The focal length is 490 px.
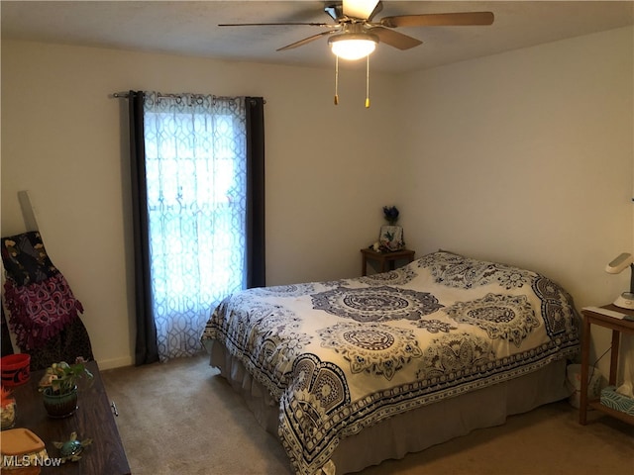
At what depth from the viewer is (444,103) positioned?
14.1 feet

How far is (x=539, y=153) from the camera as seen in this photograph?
357 centimetres

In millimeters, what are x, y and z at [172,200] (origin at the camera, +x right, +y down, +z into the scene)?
(-1119, -288, 3838)

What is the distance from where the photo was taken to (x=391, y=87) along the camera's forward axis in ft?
15.6

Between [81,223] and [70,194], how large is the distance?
22 centimetres

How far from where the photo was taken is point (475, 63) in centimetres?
397

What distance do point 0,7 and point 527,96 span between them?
3.34 metres

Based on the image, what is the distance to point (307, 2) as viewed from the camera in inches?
96.4

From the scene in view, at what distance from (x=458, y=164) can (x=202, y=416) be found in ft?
9.31

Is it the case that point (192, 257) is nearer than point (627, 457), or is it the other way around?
point (627, 457)

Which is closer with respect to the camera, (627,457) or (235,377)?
(627,457)

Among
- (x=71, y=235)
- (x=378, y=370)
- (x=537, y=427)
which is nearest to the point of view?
(x=378, y=370)

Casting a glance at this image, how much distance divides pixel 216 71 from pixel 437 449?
3.13 meters

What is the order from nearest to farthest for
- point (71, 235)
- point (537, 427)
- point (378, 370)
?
point (378, 370) < point (537, 427) < point (71, 235)

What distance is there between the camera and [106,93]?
3561mm

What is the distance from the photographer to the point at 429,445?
2.78 meters

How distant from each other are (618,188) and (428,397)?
71.7 inches

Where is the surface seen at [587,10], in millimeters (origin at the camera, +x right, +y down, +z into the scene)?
(1455, -1221, 2656)

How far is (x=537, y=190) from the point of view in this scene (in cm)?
360

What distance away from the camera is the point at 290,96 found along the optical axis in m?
4.27

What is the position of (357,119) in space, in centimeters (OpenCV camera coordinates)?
(37, -110, 461)

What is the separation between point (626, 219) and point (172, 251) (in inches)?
125
